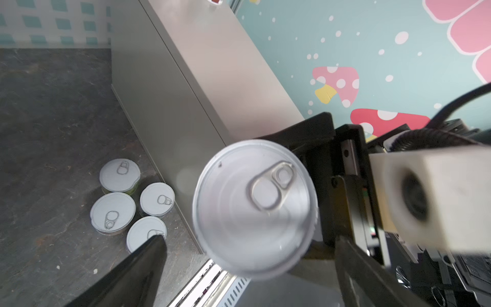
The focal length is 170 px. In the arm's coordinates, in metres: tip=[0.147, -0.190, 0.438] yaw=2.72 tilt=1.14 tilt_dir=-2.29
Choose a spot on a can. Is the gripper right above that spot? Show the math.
Can: at (254, 199)
Spot straight below the gripper: (240, 248)
Offset right in the picture ≈ 0.002 m
Offset up in the picture ≈ 0.024 m
Picture right, in the arm's axes = (cos(yaw), sin(yaw)) = (cos(2.72), sin(2.72)) = (-0.912, 0.409)
Picture up, in the arm's axes = (-sin(yaw), cos(yaw)) = (-0.409, -0.912)
Move = offset right × picture right + offset up × picture up = 0.002 × (-0.912, 0.409) + 0.024 × (-0.409, -0.912) = (-0.012, -0.021) m
Target = tip + move = (0.147, -0.190) + (-0.012, -0.021) = (0.135, -0.211) m
Distance to move = √((-0.012)² + (-0.021)²) = 0.024 m
Lined up (within 0.02 m)? 0.024 ≥ 0.02, so no
